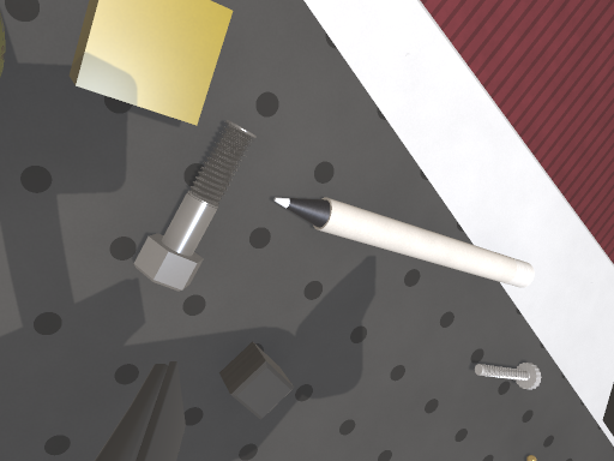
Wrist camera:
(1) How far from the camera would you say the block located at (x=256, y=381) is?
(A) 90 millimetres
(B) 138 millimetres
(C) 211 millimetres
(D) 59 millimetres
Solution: C
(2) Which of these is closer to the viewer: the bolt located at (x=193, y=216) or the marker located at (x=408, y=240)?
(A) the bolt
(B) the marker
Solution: A
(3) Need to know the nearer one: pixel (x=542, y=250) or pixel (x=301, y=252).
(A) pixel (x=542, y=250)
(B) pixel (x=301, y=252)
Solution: B
